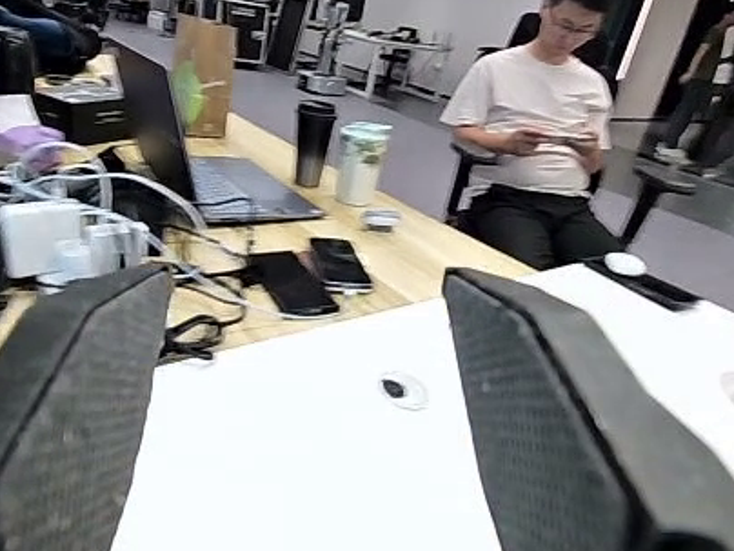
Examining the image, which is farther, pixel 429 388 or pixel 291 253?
pixel 291 253

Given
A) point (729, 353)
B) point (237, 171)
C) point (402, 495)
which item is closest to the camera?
point (402, 495)

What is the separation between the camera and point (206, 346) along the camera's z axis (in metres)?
0.56

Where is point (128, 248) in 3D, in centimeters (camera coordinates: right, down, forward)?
(-26.2, -3.0, 57.9)

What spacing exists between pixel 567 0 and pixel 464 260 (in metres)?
1.23

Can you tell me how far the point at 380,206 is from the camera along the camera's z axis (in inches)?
43.98

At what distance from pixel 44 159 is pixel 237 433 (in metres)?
0.70

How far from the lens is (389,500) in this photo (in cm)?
44.4

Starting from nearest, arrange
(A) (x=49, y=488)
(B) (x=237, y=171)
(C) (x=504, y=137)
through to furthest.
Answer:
1. (A) (x=49, y=488)
2. (B) (x=237, y=171)
3. (C) (x=504, y=137)

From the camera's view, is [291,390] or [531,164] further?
[531,164]

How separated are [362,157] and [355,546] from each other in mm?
765

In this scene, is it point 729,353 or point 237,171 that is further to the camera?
point 237,171

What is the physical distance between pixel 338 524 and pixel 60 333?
0.39m

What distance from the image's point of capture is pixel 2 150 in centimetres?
85.6

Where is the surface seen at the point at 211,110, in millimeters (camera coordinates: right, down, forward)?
(-380, -405, 1305)

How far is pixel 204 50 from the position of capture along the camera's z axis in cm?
123.8

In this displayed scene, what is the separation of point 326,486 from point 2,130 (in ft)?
2.73

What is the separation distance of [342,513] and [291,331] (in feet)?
0.85

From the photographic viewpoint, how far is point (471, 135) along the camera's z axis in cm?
179.1

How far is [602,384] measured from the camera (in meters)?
0.07

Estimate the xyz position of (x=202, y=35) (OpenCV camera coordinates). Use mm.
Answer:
(-378, -552, 1225)

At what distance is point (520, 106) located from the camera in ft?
6.11

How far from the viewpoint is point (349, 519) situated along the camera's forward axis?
0.42 meters
